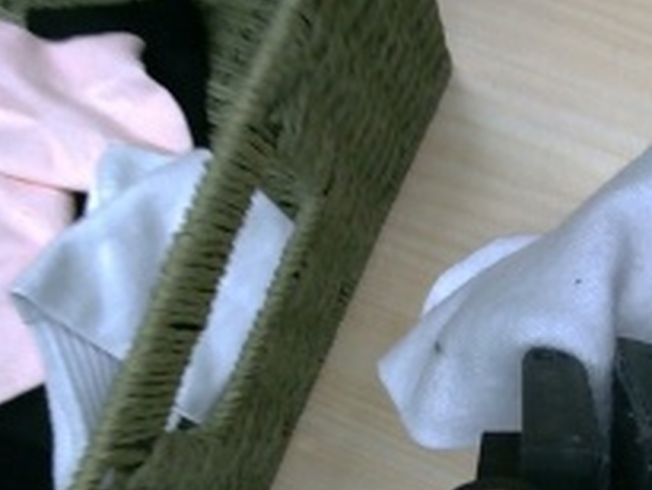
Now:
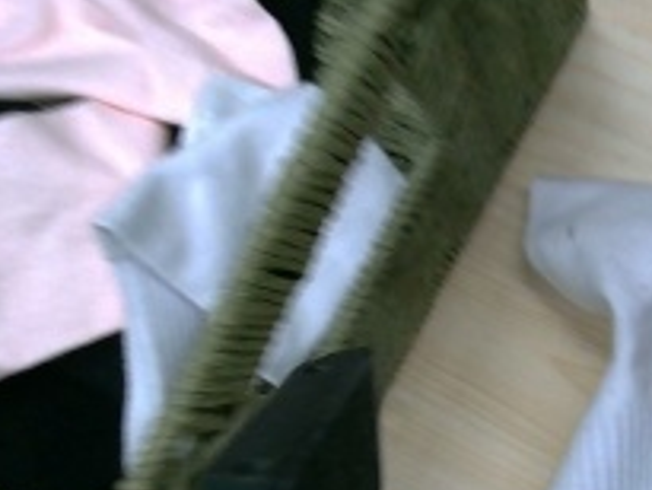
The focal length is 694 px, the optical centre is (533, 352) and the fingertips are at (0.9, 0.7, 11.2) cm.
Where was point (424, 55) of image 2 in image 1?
[291, 134]
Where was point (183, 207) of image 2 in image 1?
[93, 269]
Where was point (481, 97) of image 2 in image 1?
[355, 155]
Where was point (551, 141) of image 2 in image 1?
[427, 183]
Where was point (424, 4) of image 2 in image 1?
[289, 93]
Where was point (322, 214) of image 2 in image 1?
[216, 274]
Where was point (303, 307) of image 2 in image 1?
[211, 349]
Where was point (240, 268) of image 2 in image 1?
[142, 326]
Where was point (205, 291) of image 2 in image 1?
[120, 342]
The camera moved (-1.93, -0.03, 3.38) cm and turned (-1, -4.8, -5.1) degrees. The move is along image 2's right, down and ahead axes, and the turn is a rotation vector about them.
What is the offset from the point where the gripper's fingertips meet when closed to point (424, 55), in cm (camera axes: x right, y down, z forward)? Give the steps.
Same point in image 1: (291, 134)
Lens distortion: small
With the camera's turn undone = (291, 134) rotated by (1, 4.8, 5.1) degrees = (373, 108)
Shift in y = 108 − 55 = 53 px
Pixels from centre = 108 − 352 = -244 px
Depth = (focal length × move down − pixels from centre × move ahead) / shift = (694 × (-0.03) − (-244) × 3.38) / 53 = (-20.82 − (-824.72)) / 53 = 803.9 / 53 = 15.2 cm
Right of the camera = (x − centre x) × depth / focal length = (424 − 533) × 15.2 / 694 = -2.4 cm
Down from the camera = (y − centre y) × depth / focal length = (55 − 352) × 15.2 / 694 = -6.5 cm
Offset = (right, down, depth) − fingertips = (-2.4, -6.5, 15.2) − (0.9, 0.7, 11.2) = (-3.3, -7.2, 4.0) cm
Between the fingers? no
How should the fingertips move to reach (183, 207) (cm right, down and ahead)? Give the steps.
Same point in image 1: (93, 269)
Lens distortion: small
With the camera's turn undone = (93, 269) rotated by (1, 4.8, 5.1) degrees = (179, 226)
Shift in y = 226 − 207 = 19 px
Pixels from centre = 226 − 352 = -126 px
Depth = (focal length × move down − pixels from centre × move ahead) / shift = (694 × (-0.03) − (-126) × 3.38) / 19 = (-20.82 − (-425.88)) / 19 = 405.06 / 19 = 21.3 cm
Right of the camera = (x − centre x) × depth / focal length = (183 − 533) × 21.3 / 694 = -10.7 cm
Down from the camera = (y − centre y) × depth / focal length = (207 − 352) × 21.3 / 694 = -4.5 cm
Offset = (right, down, depth) − fingertips = (-10.7, -4.5, 21.3) − (0.9, 0.7, 11.2) = (-11.6, -5.2, 10.1) cm
Between the fingers? no
